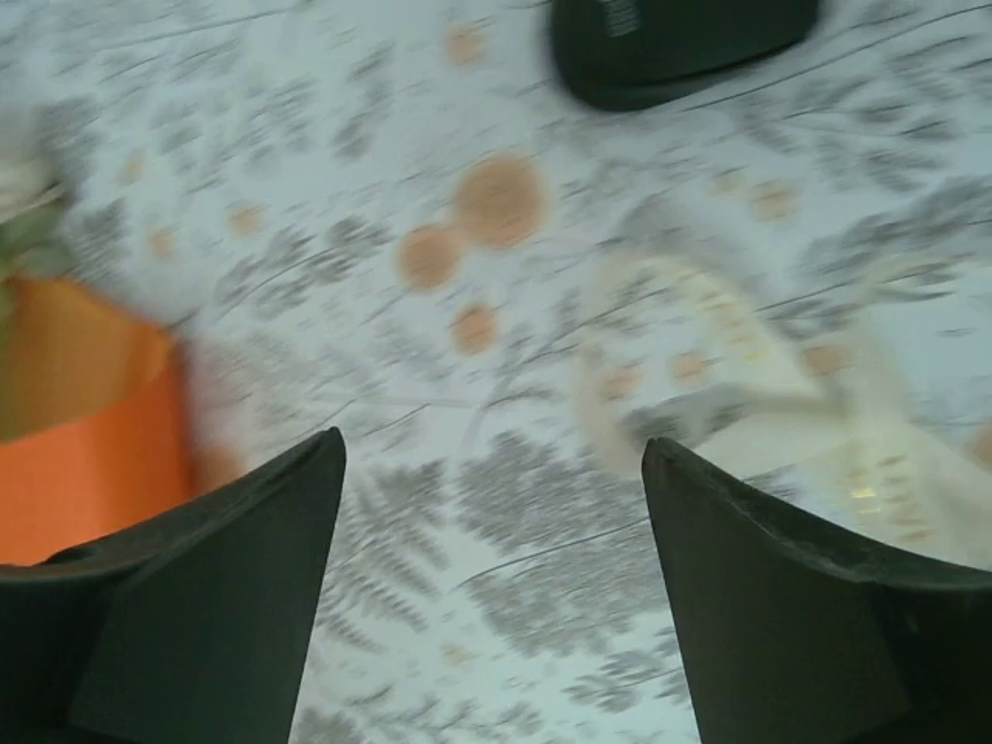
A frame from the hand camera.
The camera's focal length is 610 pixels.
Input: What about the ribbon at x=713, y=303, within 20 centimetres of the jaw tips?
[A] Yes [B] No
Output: A
